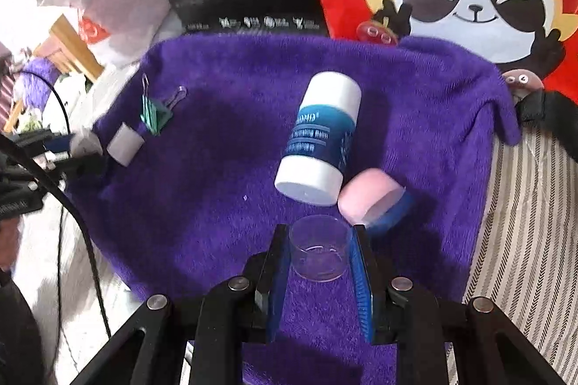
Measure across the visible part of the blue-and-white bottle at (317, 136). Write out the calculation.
Physical size ≈ 3.4 cm
Edge pixels: (292, 129), (350, 146)
Size in the image = √((350 − 292)² + (146 − 129)²) = 60 px
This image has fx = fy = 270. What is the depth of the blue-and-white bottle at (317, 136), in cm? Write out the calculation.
Distance = focal length × physical size / size in the image = 270 × 3.4 / 60 = 15.3 cm
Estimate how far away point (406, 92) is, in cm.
17.1
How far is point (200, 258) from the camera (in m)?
0.161
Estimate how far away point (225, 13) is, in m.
0.250
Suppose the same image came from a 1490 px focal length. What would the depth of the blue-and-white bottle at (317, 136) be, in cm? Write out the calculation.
Distance = focal length × physical size / size in the image = 1490 × 3.4 / 60 = 84.4 cm
